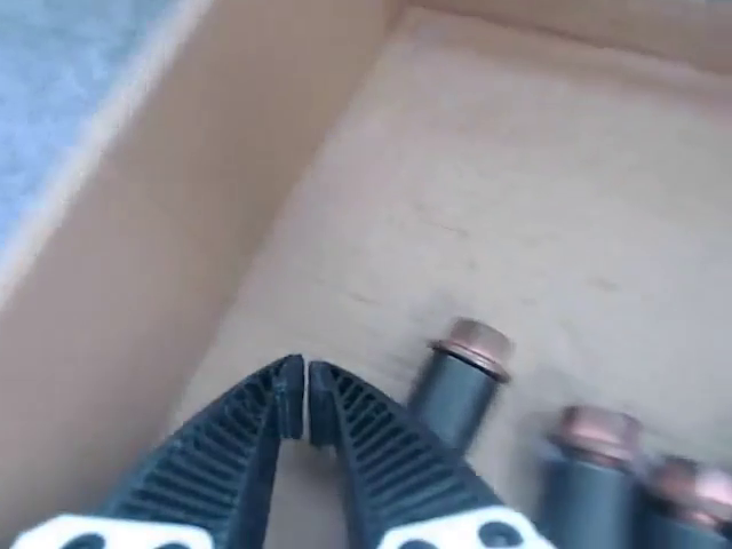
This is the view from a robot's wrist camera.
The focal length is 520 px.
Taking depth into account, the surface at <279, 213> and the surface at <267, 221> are 0.007 meters apart.
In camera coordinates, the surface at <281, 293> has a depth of 0.168 meters.
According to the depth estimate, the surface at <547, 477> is 0.132 meters from the camera.
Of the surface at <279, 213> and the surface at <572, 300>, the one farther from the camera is the surface at <279, 213>.
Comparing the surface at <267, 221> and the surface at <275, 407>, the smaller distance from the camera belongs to the surface at <275, 407>.
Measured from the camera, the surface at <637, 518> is 0.121 meters away.
